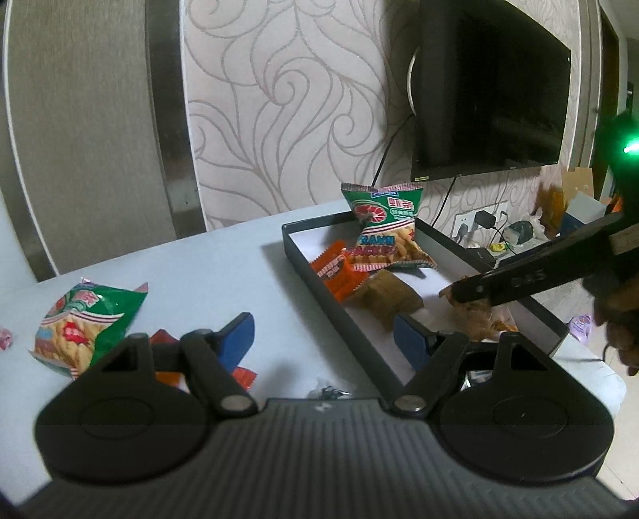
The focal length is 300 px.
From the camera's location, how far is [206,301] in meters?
0.303

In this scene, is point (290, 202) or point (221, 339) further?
point (290, 202)

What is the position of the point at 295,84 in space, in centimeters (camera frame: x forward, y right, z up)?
(50.3, -5.5, 30.8)

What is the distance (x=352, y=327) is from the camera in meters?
0.231

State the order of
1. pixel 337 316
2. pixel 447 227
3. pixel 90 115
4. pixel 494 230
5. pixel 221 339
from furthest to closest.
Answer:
pixel 494 230, pixel 447 227, pixel 90 115, pixel 337 316, pixel 221 339

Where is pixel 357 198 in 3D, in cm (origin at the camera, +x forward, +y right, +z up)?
(35.6, 3.9, 5.9)

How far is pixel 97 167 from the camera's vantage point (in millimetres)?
364

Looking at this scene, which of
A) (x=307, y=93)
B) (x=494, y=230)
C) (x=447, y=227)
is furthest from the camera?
(x=494, y=230)

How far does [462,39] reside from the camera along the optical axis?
0.497 metres

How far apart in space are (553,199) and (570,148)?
1.229 feet

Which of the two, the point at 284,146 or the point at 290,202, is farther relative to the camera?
the point at 290,202

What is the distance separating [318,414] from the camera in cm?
5.5

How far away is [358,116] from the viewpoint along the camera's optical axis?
23.28 inches

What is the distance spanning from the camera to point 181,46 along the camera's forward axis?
338mm

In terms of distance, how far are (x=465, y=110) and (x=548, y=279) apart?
617mm

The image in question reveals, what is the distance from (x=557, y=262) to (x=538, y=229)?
127.0 cm

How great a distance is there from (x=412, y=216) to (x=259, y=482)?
1.057ft

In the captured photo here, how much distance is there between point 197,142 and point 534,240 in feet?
4.271

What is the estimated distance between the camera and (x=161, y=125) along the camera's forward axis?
15.04 inches

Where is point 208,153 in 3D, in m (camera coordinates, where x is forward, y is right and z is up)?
(0.496, -0.213, 0.170)

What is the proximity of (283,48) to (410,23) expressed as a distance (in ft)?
1.044

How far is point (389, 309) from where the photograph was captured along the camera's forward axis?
0.260 m

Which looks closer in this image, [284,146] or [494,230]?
[284,146]
